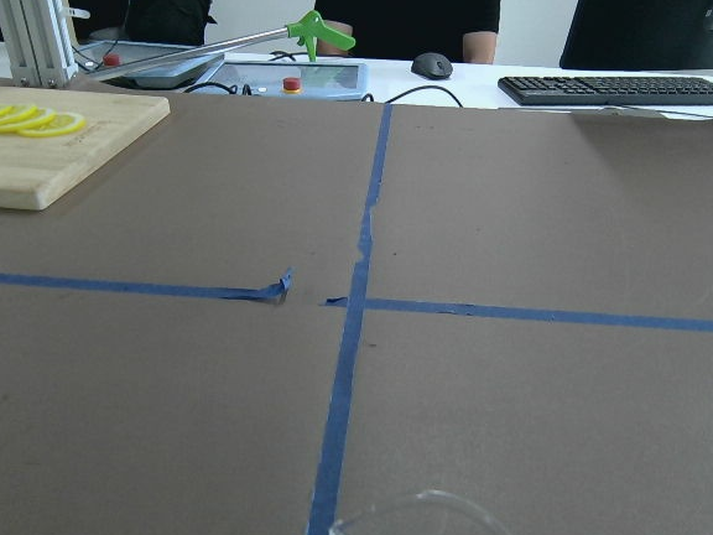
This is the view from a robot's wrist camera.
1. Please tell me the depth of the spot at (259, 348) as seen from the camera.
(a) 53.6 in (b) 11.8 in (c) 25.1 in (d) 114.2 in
(b) 11.8 in
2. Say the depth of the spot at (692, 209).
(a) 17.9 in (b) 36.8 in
(a) 17.9 in
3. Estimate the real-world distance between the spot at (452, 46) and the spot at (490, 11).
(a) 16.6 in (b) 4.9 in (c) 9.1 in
(b) 4.9 in
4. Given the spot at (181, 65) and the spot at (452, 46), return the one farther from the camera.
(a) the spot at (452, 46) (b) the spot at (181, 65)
(a) the spot at (452, 46)
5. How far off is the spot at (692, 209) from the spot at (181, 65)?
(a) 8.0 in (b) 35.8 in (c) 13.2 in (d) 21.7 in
(b) 35.8 in
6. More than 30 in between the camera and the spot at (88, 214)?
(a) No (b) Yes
(a) No
